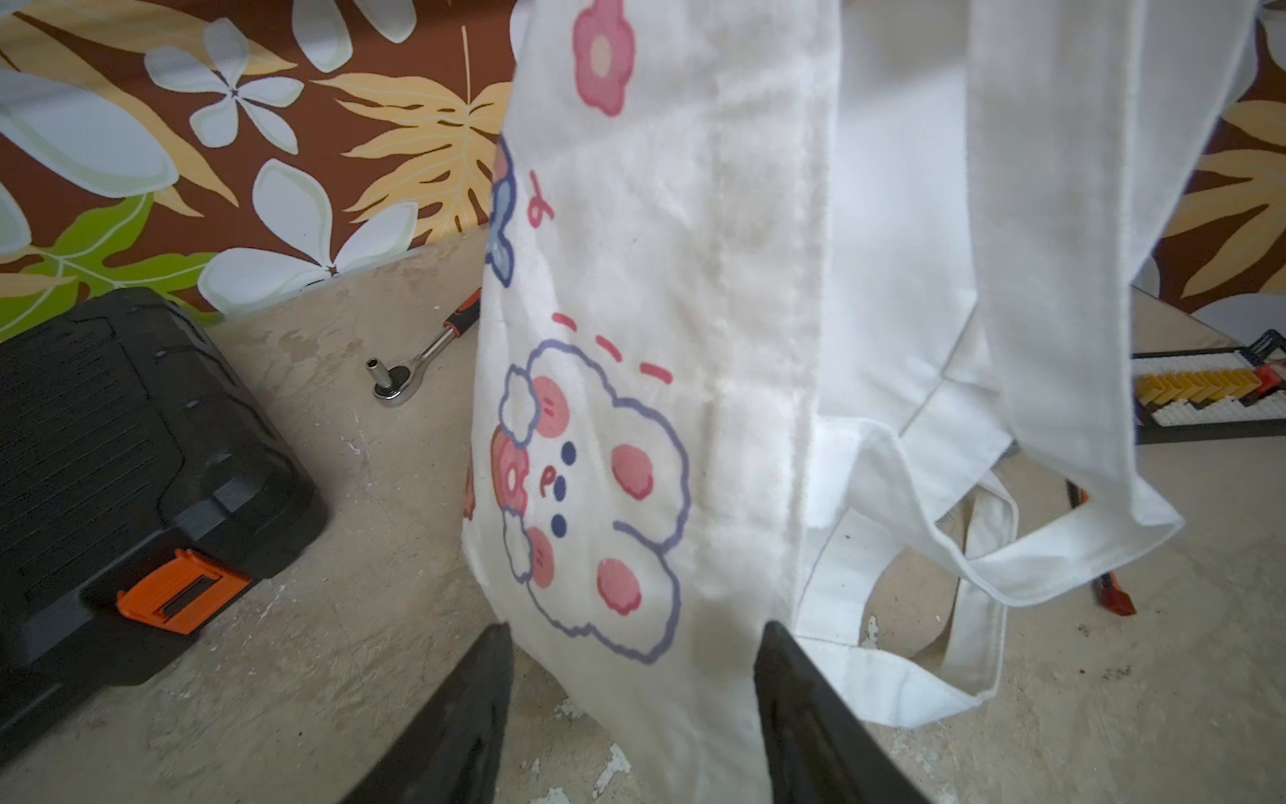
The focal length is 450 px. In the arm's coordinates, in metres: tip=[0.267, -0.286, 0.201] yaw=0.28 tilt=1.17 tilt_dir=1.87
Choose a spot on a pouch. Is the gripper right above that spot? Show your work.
Pouch: pixel (627, 244)
Spot straight below the gripper: (648, 738)
Gap right in the picture ≈ -0.002 m
Gap up in the picture ≈ 0.074 m
Picture right, in the arm's axes = (cos(yaw), sin(yaw)) = (cos(0.28), sin(0.28)) = (0.961, 0.276)
Picture up, in the arm's axes = (-sin(yaw), cos(yaw)) = (-0.276, 0.961)
Move = gap right * picture right + gap up * picture up = -0.002 * (0.961, 0.276) + 0.074 * (-0.276, 0.961) = (-0.022, 0.071) m
New position = tip + move = (0.267, -0.286) + (-0.022, 0.071) = (0.245, -0.215) m
Distance to move = sqrt((-0.022)^2 + 0.071^2) = 0.074 m
Lined up (within 0.02 m)? 0.074 >= 0.02, so no
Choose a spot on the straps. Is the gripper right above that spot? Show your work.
Straps: pixel (973, 648)
Spot straight below the gripper: (648, 738)
Gap right in the picture ≈ 0.186 m
Gap up in the picture ≈ 0.039 m
Picture right, in the arm's axes = (cos(yaw), sin(yaw)) = (cos(0.28), sin(0.28)) = (0.961, 0.276)
Picture up, in the arm's axes = (-sin(yaw), cos(yaw)) = (-0.276, 0.961)
Move = gap right * picture right + gap up * picture up = 0.186 * (0.961, 0.276) + 0.039 * (-0.276, 0.961) = (0.168, 0.089) m
New position = tip + move = (0.267, -0.286) + (0.168, 0.089) = (0.435, -0.197) m
Distance to move = sqrt(0.168^2 + 0.089^2) = 0.190 m
Lined up (within 0.02 m)? 0.190 >= 0.02, so no
